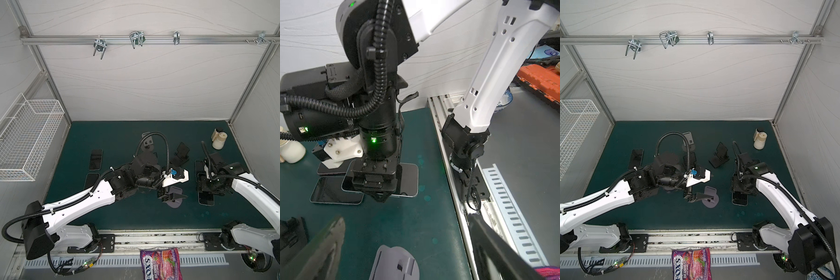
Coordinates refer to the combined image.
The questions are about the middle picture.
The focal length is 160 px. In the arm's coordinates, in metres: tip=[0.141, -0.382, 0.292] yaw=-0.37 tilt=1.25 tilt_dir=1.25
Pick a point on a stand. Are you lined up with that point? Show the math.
Stand: pixel (394, 264)
Where the gripper would land, going straight down: (427, 276)
Offset right in the image ≈ -0.047 m
Offset up in the image ≈ 0.010 m
Image right, in the arm's axes = (cos(yaw), sin(yaw)) = (cos(-0.37), sin(-0.37)) = (0.932, -0.362)
Image up, in the arm's axes = (-sin(yaw), cos(yaw)) = (0.362, 0.932)
Move = offset right × image right + offset up × image up = -0.047 × (0.932, -0.362) + 0.010 × (0.362, 0.932) = (-0.040, 0.026) m
Goal = tip + move = (0.141, -0.382) + (-0.040, 0.026) = (0.101, -0.356) m
Distance to move = √((-0.040)² + 0.026²) = 0.048 m
Lined up (within 0.02 m)? 0.048 ≥ 0.02, so no
